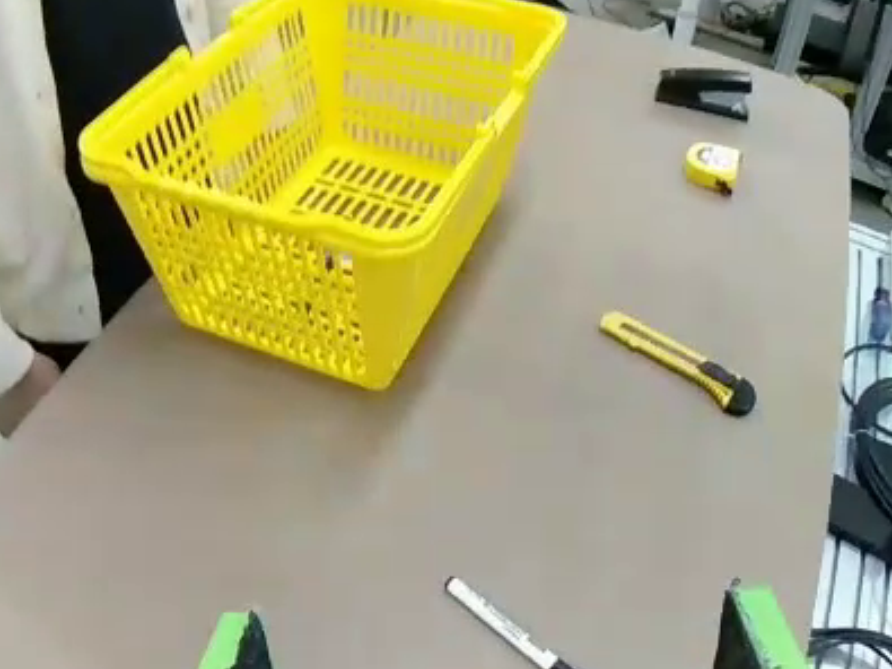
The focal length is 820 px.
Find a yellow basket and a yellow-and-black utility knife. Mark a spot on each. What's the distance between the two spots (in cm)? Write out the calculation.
Yellow basket: at (305, 172), depth ≈ 76.9 cm
Yellow-and-black utility knife: at (732, 392), depth ≈ 63.3 cm
Gap across the image ≈ 42.4 cm
Depth gap = 76.9 - 63.3 = 13.6 cm
Total distance = √(gap across the image² + depth gap²) = √(42.4² + 13.6²) = 44.5 cm
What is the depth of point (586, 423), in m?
0.615
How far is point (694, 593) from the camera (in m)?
0.528
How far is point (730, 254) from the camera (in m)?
0.761
